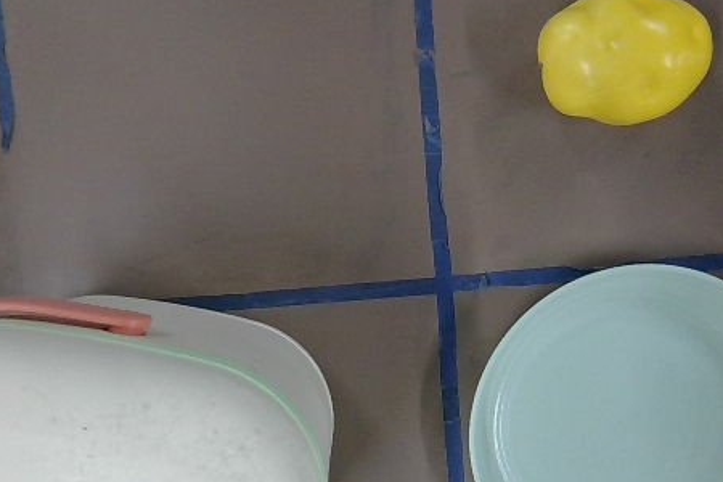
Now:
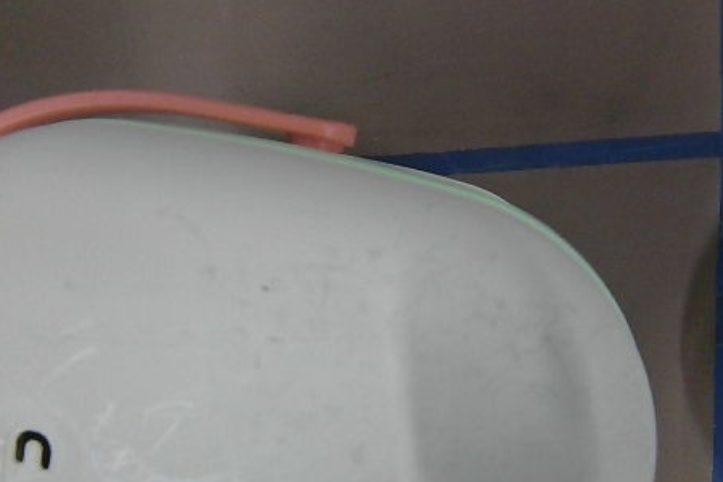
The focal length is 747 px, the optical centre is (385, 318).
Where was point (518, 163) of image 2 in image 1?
[299, 300]
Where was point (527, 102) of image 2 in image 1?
[303, 259]
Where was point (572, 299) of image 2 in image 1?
[258, 425]
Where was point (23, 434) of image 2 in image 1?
out of view
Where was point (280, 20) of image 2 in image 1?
[125, 203]
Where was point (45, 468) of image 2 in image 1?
out of view
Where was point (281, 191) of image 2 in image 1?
[94, 372]
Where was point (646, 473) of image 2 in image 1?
out of view
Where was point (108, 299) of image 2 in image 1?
out of view
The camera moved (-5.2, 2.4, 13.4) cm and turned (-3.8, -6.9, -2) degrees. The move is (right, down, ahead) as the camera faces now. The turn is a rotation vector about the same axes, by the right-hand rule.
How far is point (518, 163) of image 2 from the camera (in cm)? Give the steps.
In image 1: (299, 300)
Lens distortion: small
With the camera's turn undone = (299, 300) rotated by (3.8, 6.9, 2) degrees = (391, 249)
Disparity in x = 391 - 518 = -127 px
Pixels from centre = 391 - 385 = 6 px
Depth = (focal length × move right - pixels from centre × move ahead) / disparity = (747 × (-5.2) - 6 × 13.4) / (-127) = (-3884.4 - 80.4) / (-127) = -3964.8 / (-127) = 31.2 cm
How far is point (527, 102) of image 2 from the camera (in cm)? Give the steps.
In image 1: (303, 259)
Lens distortion: small
With the camera's turn undone = (303, 259) rotated by (3.8, 6.9, 2) degrees = (396, 208)
Disparity in x = 396 - 527 = -131 px
Pixels from centre = 396 - 385 = 11 px
Depth = (focal length × move right - pixels from centre × move ahead) / disparity = (747 × (-5.2) - 11 × 13.4) / (-131) = (-3884.4 - 147.4) / (-131) = -4031.8 / (-131) = 30.8 cm
